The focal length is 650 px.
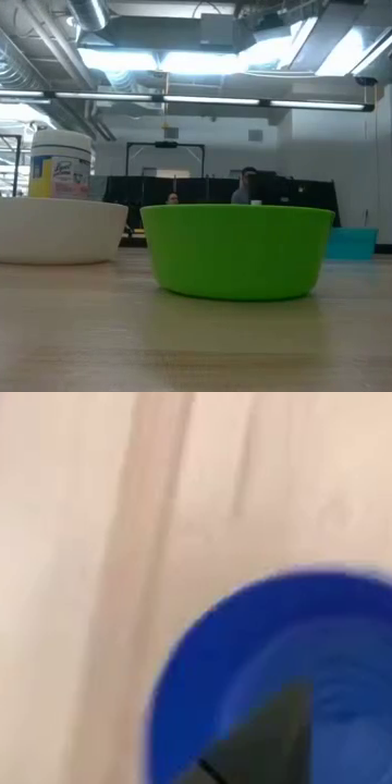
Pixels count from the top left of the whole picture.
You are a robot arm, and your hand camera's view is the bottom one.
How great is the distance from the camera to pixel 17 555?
0.896 feet

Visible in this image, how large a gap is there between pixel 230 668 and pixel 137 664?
0.04m

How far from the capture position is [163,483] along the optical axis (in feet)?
0.83

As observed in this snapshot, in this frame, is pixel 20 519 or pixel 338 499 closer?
pixel 338 499

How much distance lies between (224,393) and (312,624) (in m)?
0.09

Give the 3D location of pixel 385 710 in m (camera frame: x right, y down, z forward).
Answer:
(0.066, 0.043, 0.219)

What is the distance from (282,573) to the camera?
0.766 ft

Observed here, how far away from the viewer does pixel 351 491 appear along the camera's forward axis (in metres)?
0.23

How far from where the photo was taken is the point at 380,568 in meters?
0.22

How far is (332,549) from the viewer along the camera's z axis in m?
0.23

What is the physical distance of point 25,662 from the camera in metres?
0.27

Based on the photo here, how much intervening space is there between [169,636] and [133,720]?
0.04 meters

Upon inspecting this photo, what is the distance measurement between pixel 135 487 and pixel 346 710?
115mm

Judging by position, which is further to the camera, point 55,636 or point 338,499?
point 55,636

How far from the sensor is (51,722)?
0.26 meters

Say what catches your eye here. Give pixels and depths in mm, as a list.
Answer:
- blue bowl (334, 746): 224 mm

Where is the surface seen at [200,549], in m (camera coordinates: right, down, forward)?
(0.003, -0.014, 0.246)

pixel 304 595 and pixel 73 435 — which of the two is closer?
pixel 304 595
